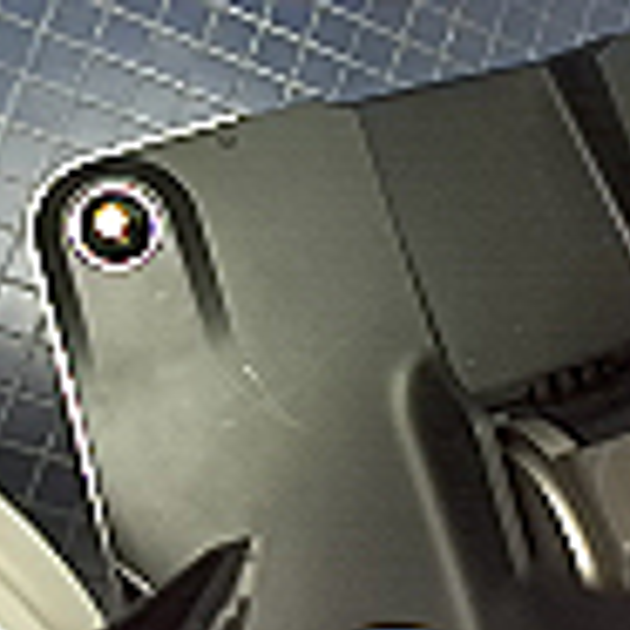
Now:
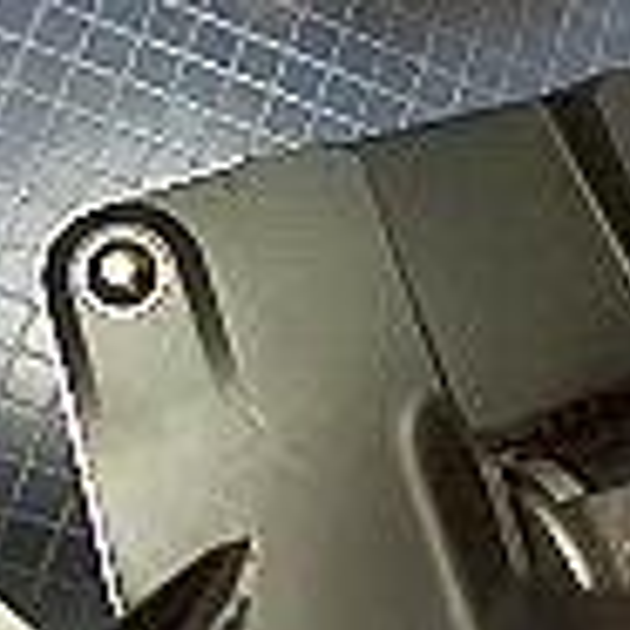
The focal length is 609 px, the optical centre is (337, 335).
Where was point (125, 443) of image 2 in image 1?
[118, 396]
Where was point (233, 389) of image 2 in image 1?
[226, 346]
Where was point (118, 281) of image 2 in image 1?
[111, 233]
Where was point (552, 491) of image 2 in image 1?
[545, 449]
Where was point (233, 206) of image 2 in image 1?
[228, 163]
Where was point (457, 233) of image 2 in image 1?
[455, 196]
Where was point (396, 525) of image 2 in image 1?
[388, 482]
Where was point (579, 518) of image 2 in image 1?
[571, 476]
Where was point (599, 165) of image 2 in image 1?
[599, 127]
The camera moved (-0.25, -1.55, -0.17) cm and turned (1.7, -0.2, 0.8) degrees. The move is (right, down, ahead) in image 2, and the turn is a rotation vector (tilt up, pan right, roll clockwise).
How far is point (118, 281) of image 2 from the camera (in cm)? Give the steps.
Match in image 1: (111, 233)
Lens distortion: small
Without the rotation = (111, 233) rotated by (-1.7, 0.2, -0.8) degrees = (113, 255)
Disparity in y = 255 - 281 = -26 px
Pixels from centre = 255 - 335 = -80 px
Depth = (focal length * move down - pixels from centre * move ahead) / disparity = (609 * (-1.55) - (-80) * (-0.17)) / (-26) = (-943.95 - 13.6) / (-26) = -957.55 / (-26) = 36.8 cm
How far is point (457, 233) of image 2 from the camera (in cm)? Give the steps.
Match in image 1: (455, 196)
Lens distortion: small
Without the rotation = (455, 196) rotated by (-1.7, 0.2, -0.8) degrees = (455, 213)
Disparity in y = 213 - 233 = -20 px
Pixels from centre = 213 - 335 = -122 px
Depth = (focal length * move down - pixels from centre * move ahead) / disparity = (609 * (-1.55) - (-122) * (-0.17)) / (-20) = (-943.95 - 20.74) / (-20) = -964.69 / (-20) = 48.2 cm
